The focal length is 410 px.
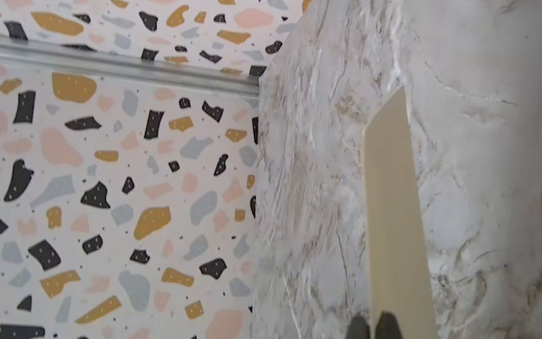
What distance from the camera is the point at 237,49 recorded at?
0.765 m

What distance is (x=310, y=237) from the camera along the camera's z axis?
51.3 cm

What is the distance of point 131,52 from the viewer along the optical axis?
0.793 m

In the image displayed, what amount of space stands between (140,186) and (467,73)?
651mm

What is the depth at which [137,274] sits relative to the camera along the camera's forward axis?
0.775 meters

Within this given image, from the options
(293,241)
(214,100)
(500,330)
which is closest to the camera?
(500,330)

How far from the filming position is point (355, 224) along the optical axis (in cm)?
40.2

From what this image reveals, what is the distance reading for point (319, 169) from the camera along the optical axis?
50.1cm

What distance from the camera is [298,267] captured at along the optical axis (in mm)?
545

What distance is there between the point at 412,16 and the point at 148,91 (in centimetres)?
61.1

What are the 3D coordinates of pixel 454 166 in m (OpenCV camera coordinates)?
(0.126, 0.000, 0.265)

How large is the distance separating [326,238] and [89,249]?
450mm

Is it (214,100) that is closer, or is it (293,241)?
(293,241)

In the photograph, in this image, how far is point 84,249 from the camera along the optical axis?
0.766m

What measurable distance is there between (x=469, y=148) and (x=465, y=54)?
6.1 centimetres

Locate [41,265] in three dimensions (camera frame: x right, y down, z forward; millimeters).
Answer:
(-325, 124, 750)

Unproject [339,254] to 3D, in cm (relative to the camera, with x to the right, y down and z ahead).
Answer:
(7.3, 8.0, 43.5)

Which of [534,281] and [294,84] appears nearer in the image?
[534,281]

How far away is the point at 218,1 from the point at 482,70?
0.488 metres

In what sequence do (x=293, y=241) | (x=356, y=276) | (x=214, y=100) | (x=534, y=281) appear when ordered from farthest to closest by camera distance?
(x=214, y=100)
(x=293, y=241)
(x=356, y=276)
(x=534, y=281)

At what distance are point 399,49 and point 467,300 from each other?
0.644ft

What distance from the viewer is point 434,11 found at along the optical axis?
0.963 feet

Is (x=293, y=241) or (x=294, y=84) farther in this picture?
(x=294, y=84)
